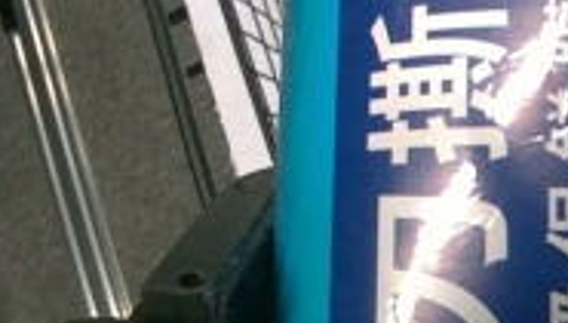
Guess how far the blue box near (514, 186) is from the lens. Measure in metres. 0.061 metres from the camera.
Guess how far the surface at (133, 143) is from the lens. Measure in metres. 1.152 metres from the camera.
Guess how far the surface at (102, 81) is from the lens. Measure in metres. 1.188 metres from the camera.
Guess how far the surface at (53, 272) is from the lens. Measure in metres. 1.214 metres from the camera.
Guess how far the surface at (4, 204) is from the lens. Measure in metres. 1.277 metres from the camera.
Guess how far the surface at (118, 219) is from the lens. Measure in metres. 1.152 metres from the camera.
